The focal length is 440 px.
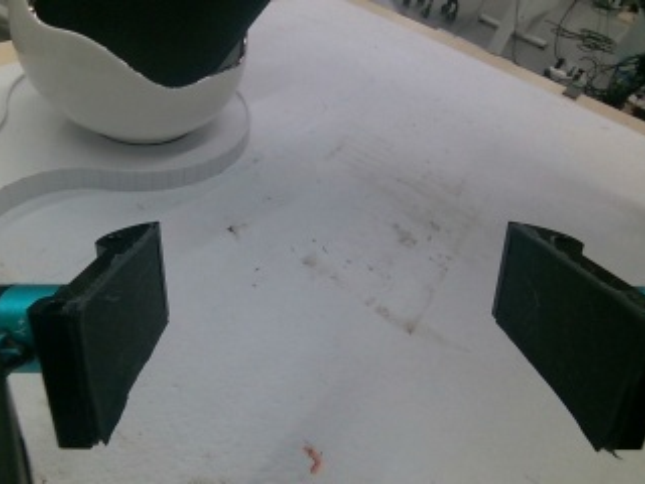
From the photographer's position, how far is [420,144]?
1.311 feet

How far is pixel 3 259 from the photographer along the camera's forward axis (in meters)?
0.213

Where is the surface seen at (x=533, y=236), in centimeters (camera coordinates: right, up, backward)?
(4.4, 0.1, -9.4)

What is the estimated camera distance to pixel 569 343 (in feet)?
0.273

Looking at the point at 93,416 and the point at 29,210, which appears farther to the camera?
the point at 29,210

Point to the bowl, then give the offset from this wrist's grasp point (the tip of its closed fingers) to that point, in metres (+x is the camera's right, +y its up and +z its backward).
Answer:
[127,95], offset (-0.108, 0.087, -0.118)

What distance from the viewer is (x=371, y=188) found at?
0.334 meters

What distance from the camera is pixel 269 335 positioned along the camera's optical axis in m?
0.223

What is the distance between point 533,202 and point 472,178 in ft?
0.174

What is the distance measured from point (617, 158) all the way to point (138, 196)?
48.8 cm

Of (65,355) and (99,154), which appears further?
(99,154)

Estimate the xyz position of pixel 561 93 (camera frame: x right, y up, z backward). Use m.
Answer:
(0.327, 0.204, -0.622)

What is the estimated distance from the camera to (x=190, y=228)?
260mm

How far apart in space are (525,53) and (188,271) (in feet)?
9.749

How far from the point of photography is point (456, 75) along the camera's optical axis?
544 mm

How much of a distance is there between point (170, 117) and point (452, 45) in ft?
1.660

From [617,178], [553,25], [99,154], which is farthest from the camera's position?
[553,25]

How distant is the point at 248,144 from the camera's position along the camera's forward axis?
0.335 meters
